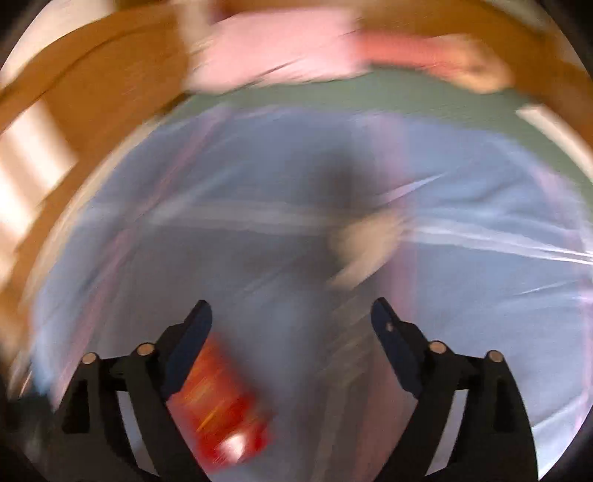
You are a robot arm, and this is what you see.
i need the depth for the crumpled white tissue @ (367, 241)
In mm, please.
207 millimeters
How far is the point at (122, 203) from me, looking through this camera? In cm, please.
31.0 centimeters
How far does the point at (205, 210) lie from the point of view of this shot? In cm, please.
26.3 centimeters
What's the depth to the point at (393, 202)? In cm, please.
22.9 centimeters
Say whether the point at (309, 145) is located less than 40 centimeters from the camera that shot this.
yep
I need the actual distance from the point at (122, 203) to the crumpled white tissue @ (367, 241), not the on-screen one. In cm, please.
38.6 centimeters
